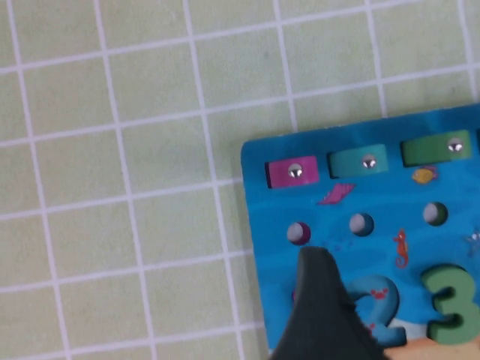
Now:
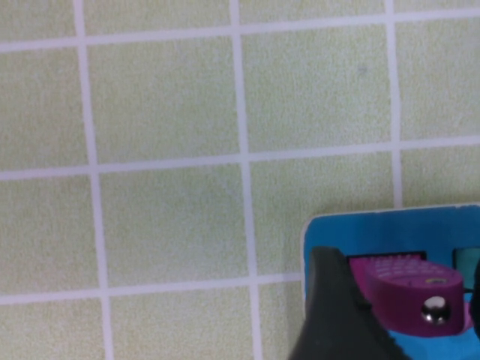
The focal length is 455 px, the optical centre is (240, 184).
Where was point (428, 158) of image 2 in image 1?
[310, 103]
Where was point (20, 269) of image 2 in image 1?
[80, 187]
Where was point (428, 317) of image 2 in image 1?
[291, 175]
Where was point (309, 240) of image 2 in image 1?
[243, 155]
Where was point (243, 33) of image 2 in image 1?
[197, 39]
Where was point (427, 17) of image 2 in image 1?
[303, 20]
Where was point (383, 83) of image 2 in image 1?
[280, 61]
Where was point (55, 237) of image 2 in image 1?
[98, 167]
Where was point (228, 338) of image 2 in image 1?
[202, 218]
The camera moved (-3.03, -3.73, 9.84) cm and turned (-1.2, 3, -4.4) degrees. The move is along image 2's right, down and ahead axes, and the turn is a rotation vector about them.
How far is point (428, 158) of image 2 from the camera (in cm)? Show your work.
Match in image 1: (310, 103)
Lens distortion: small
With the camera's turn undone = (310, 103) rotated by (1.2, -3, 4.4) degrees = (292, 98)
Shift in x = 292 - 428 = -136 px
Pixels from centre = 292 - 240 = 52 px
Depth = (focal length · move right - pixels from centre · move ahead) / shift = (455 · (-3.03) - 52 · 9.84) / (-136) = (-1378.65 - 511.68) / (-136) = -1890.33 / (-136) = 13.9 cm
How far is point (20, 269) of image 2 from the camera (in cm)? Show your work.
Match in image 1: (80, 187)
Lens distortion: small
With the camera's turn undone = (80, 187) rotated by (1.2, -3, 4.4) degrees = (53, 164)
Shift in y = 164 - 269 = -105 px
Pixels from centre = 164 - 184 = -20 px
Depth = (focal length · move down - pixels from centre · move ahead) / shift = (455 · (-3.73) - (-20) · 9.84) / (-105) = (-1697.15 - (-196.8)) / (-105) = -1500.35 / (-105) = 14.3 cm
